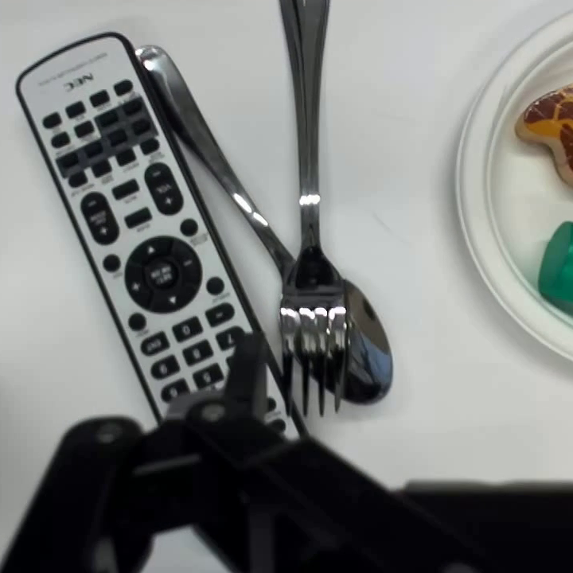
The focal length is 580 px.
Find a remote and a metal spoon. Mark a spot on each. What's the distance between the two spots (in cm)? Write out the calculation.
Remote: at (174, 295), depth ≈ 22.2 cm
Metal spoon: at (368, 371), depth ≈ 22.5 cm
Offset in the image plane ≈ 8.0 cm
Depth offset = 22.5 - 22.2 = 0.3 cm
Straight-line distance = √(offset in the image plane² + depth offset²) = √(8.0² + 0.3²) = 8.0 cm
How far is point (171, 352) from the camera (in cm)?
22.1
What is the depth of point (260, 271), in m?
0.242
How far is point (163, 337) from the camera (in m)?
0.221
